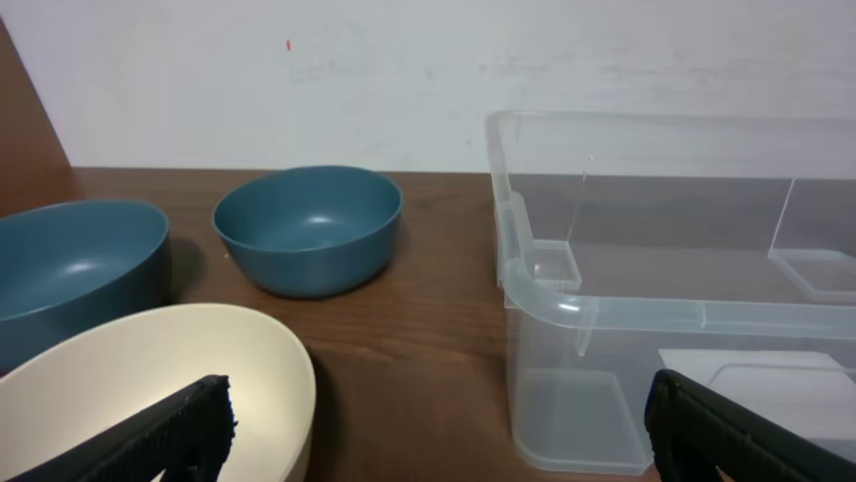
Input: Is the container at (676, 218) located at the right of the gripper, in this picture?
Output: yes
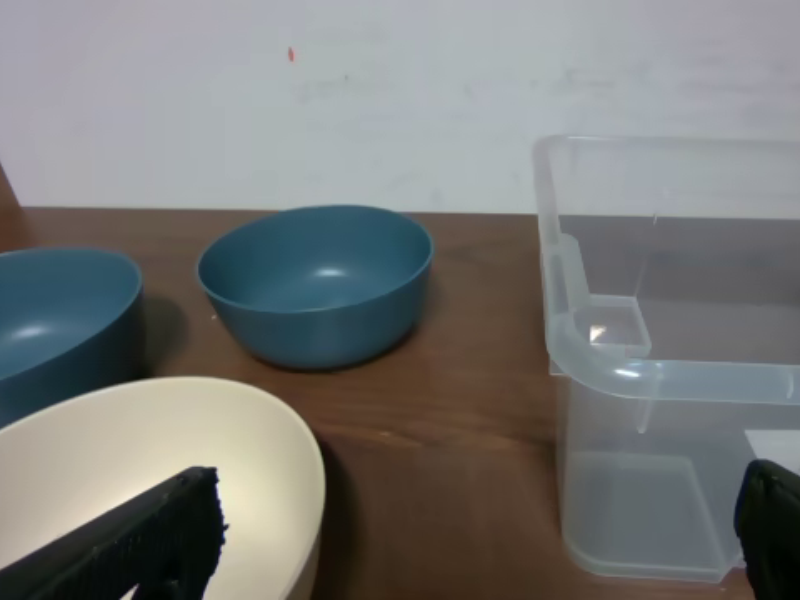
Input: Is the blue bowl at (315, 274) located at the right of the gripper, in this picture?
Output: no
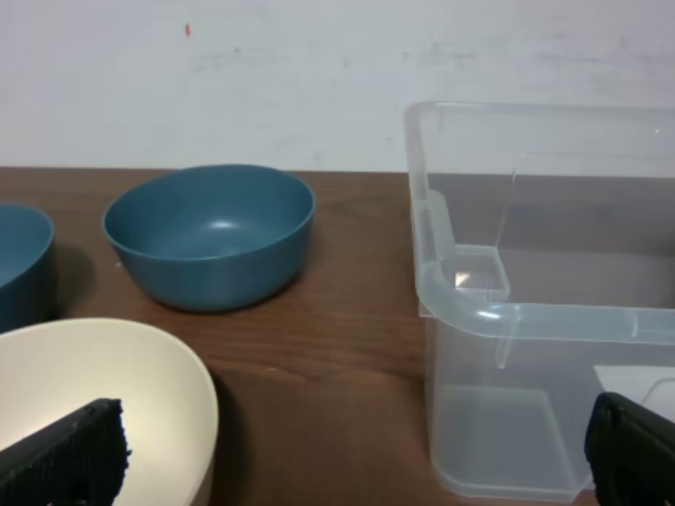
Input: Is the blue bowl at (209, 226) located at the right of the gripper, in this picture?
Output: no
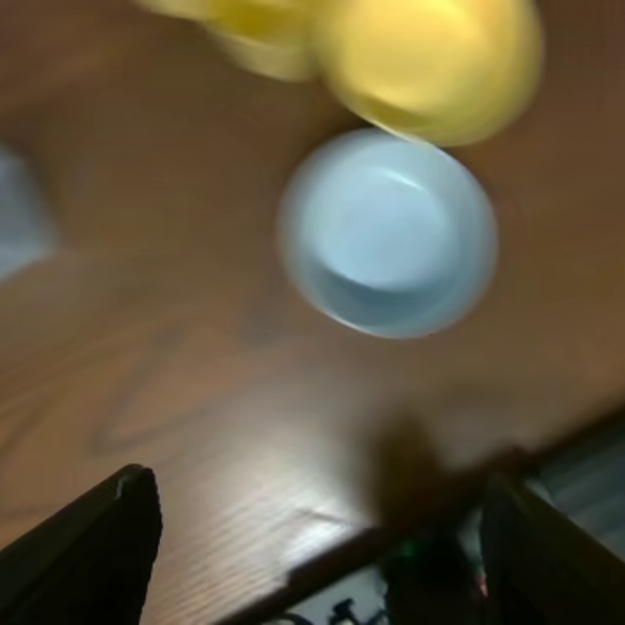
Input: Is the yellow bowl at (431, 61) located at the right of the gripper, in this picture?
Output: yes
